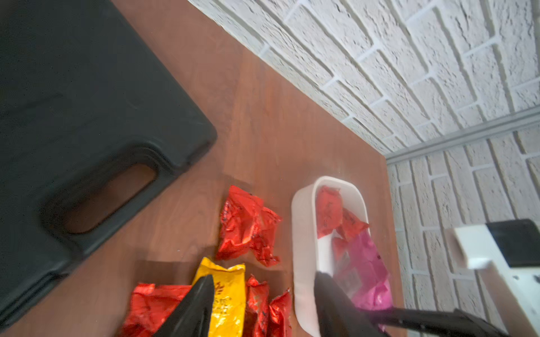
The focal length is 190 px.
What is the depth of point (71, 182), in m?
0.144
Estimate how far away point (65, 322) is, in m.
0.168
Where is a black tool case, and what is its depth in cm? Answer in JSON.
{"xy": [98, 111], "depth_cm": 16.3}
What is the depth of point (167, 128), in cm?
19.3
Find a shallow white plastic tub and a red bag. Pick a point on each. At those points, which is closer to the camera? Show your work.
Shallow white plastic tub: pixel (312, 250), depth ~ 28.5 cm
Red bag: pixel (248, 221), depth ~ 25.8 cm
Depths: 25.8 < 28.5
Closer: red bag
